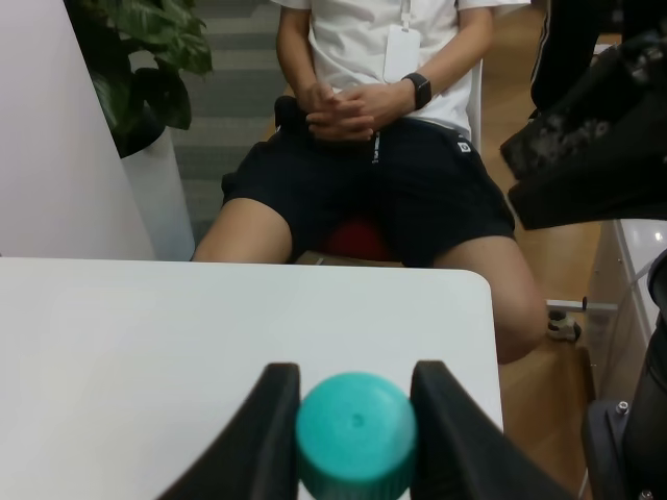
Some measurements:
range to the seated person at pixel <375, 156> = 1094 mm
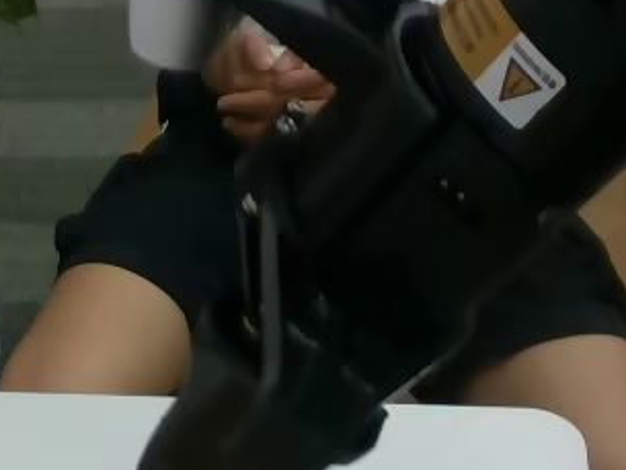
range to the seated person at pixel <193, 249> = 1070 mm
